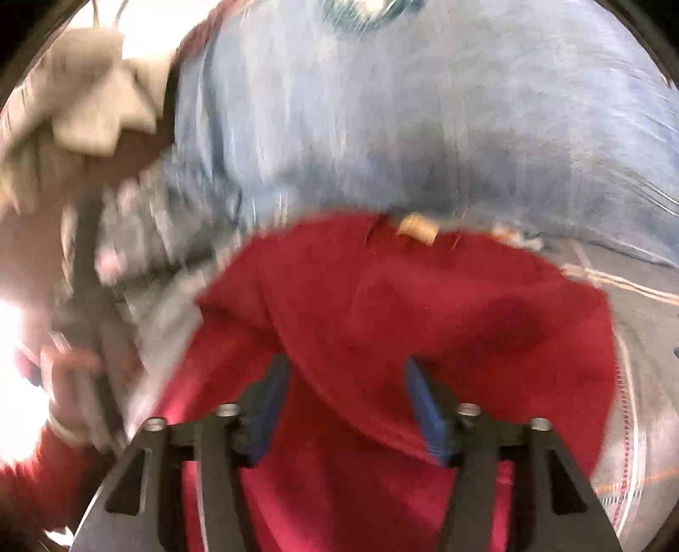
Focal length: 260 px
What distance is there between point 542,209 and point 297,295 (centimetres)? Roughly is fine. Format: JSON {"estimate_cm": 29}
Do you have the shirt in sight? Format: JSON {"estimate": true}
